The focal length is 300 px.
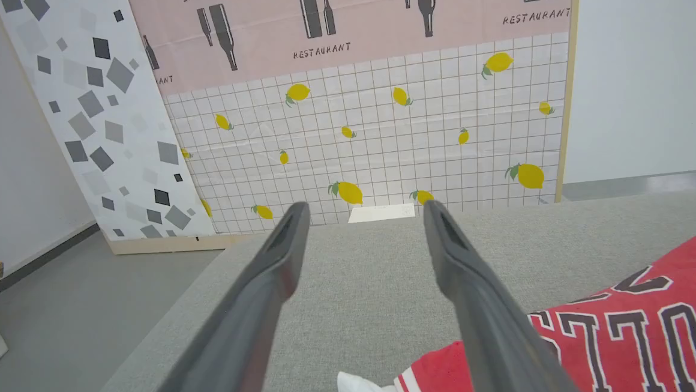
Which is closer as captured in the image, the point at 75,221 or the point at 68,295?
the point at 68,295

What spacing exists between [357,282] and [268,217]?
0.847 meters

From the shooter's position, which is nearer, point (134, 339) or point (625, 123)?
point (134, 339)

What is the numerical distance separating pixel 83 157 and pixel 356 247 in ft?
4.262

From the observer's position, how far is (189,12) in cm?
85.8

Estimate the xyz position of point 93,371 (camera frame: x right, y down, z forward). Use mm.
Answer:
(-715, 493, 806)

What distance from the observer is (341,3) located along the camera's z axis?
0.796 metres

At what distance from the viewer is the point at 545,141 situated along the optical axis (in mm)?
871

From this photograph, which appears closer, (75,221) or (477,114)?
(477,114)

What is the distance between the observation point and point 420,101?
878 millimetres

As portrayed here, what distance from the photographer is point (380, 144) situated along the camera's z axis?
0.952m

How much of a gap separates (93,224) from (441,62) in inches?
78.54

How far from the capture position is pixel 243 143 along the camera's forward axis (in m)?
1.019

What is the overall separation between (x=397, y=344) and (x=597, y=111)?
1.176 m

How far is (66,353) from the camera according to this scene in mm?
881

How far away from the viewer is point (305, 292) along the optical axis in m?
0.362

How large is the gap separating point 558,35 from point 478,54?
0.701ft

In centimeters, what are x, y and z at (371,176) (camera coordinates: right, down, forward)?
(8.1, -6.7, 100.5)

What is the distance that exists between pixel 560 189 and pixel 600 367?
900 millimetres

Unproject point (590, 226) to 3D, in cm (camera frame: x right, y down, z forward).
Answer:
(32.3, 4.1, 37.5)

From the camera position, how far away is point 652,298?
8.26 inches

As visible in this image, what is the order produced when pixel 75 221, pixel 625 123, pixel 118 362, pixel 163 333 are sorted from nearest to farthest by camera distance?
pixel 163 333, pixel 118 362, pixel 625 123, pixel 75 221

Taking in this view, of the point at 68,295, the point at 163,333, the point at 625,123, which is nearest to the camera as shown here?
the point at 163,333
